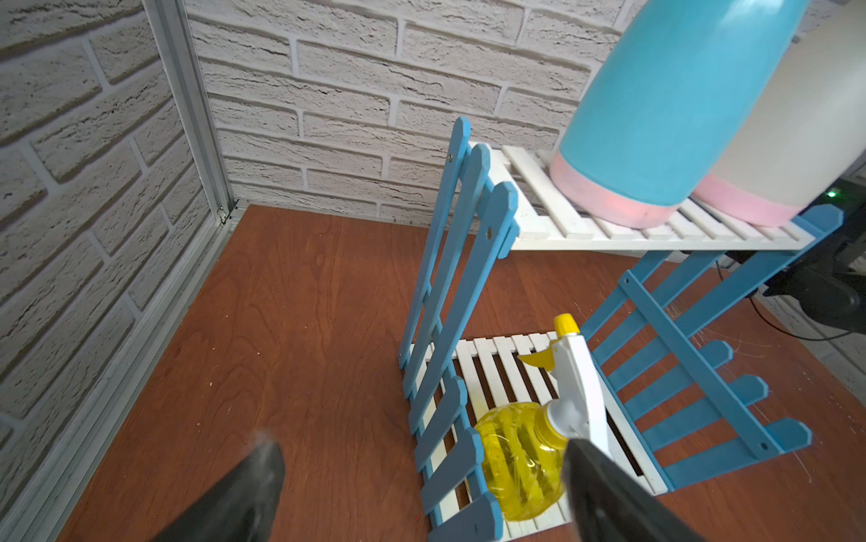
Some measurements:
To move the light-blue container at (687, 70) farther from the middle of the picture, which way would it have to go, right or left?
right

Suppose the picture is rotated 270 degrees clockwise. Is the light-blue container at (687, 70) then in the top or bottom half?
top

